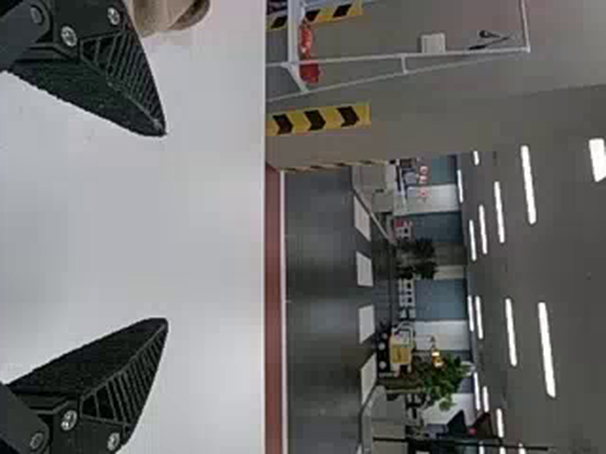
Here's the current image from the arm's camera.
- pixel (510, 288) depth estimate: 7.8 metres
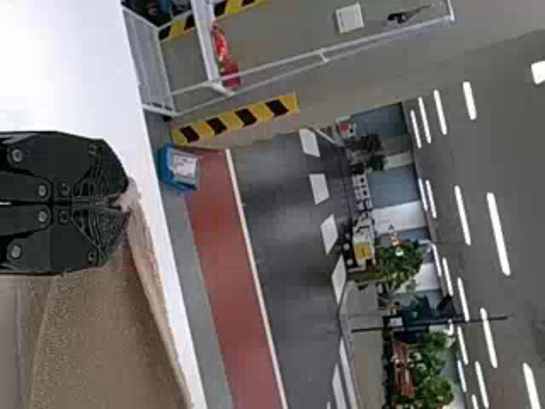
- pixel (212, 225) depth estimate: 2.6 metres
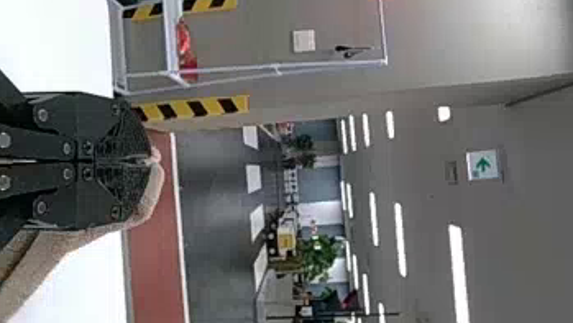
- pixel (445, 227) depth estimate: 4.2 metres
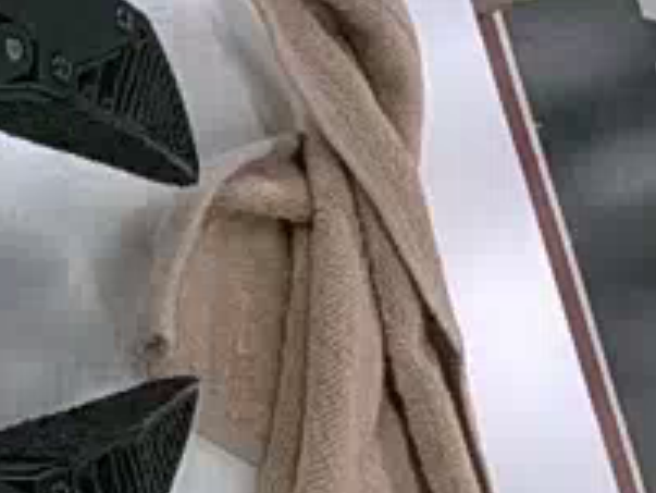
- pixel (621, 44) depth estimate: 4.9 metres
